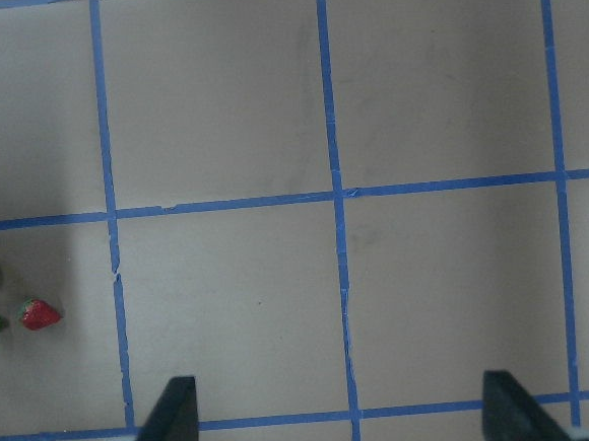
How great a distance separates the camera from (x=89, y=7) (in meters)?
0.50

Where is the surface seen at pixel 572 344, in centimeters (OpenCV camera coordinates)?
(29.7, 13.3, 50.0)

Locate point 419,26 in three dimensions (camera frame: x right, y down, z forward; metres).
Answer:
(0.131, -0.203, 0.489)

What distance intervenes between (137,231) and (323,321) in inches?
8.71

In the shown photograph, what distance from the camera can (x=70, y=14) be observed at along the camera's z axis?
0.50 metres

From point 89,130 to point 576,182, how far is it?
518mm

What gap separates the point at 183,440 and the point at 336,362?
395 mm

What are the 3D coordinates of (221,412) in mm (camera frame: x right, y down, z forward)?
(-79, 208, 513)

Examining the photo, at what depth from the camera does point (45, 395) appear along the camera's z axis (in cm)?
51.8

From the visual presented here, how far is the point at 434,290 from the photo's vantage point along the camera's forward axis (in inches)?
19.74

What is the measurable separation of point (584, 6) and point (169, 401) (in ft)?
1.84

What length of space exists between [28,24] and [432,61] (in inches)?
16.87

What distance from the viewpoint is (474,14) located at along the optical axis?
1.597 ft

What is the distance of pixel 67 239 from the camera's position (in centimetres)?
50.9

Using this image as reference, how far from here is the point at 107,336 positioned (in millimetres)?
513

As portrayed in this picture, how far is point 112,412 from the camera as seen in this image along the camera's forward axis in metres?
0.52

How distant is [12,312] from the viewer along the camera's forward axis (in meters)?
0.52

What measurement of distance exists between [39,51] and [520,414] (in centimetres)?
55.4
